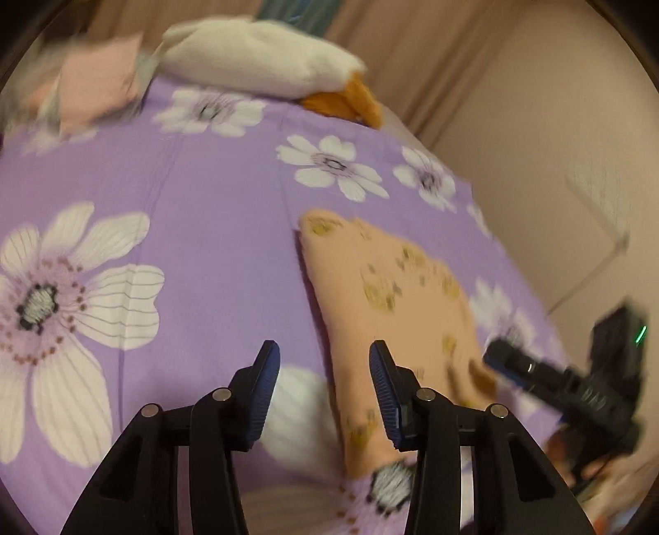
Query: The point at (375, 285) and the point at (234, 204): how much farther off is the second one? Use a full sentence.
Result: The depth of the point at (234, 204) minus the depth of the point at (375, 285) comes out to 4.1 cm.
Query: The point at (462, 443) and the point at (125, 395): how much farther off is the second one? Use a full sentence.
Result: The depth of the point at (125, 395) minus the depth of the point at (462, 443) comes out to 4.3 cm.
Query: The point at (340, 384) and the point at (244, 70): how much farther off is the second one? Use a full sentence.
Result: The depth of the point at (244, 70) minus the depth of the point at (340, 384) comes out to 20.8 cm.
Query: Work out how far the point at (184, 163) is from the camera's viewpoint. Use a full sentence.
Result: Measured from the camera, the point at (184, 163) is 28.5 cm away.
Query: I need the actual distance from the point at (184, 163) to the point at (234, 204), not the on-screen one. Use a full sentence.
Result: The point at (234, 204) lies at a distance from the point at (184, 163) of about 12.0 cm.
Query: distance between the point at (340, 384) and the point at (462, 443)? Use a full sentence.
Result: Between the point at (340, 384) and the point at (462, 443), the distance is 11.3 cm.
